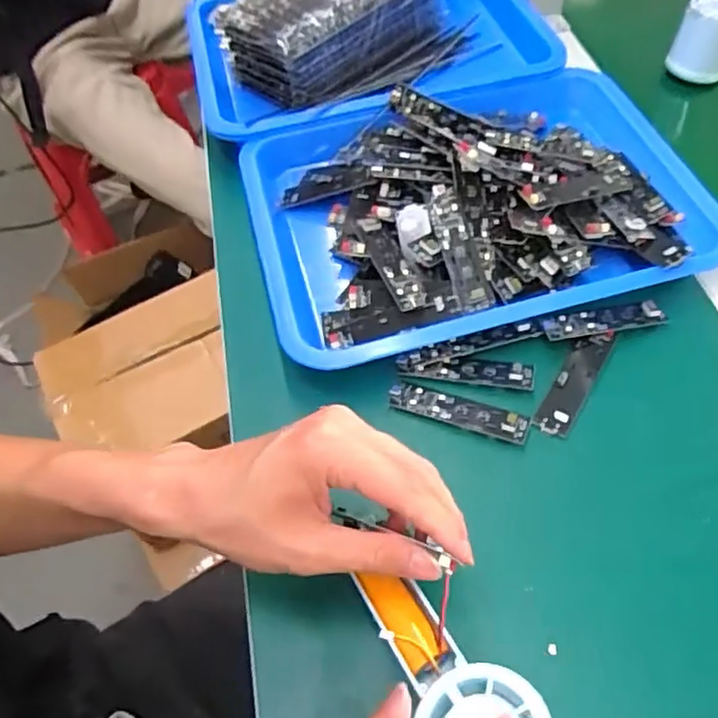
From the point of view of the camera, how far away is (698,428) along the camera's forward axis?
37.5 centimetres

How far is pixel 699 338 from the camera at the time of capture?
40.7 cm

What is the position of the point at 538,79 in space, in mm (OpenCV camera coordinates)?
(165, -253, 559)

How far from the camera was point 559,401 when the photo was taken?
15.41 inches

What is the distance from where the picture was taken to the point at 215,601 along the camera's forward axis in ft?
1.92

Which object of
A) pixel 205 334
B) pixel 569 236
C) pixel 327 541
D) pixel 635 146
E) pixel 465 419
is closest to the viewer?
pixel 327 541

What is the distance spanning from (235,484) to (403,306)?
0.589 feet

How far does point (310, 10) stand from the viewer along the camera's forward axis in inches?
22.24

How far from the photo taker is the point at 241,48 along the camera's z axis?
1.939 feet

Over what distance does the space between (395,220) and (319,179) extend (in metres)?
0.11

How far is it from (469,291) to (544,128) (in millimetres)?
235

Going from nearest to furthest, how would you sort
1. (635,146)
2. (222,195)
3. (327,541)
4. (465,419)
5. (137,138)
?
(327,541), (465,419), (635,146), (222,195), (137,138)

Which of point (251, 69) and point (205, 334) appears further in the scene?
point (205, 334)

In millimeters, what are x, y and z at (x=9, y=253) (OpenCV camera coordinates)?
(-789, -239, 1557)

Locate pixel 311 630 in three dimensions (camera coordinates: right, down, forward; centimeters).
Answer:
(-2.5, 15.0, 34.4)

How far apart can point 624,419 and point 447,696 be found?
211 mm

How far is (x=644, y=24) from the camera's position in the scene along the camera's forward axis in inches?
52.91

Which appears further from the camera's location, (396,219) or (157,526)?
(396,219)

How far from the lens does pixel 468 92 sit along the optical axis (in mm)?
562

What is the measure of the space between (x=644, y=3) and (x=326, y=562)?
4.850 ft

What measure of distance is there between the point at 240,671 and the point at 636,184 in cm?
49.3

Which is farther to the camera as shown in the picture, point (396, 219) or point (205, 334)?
point (205, 334)

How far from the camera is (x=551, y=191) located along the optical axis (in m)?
0.45
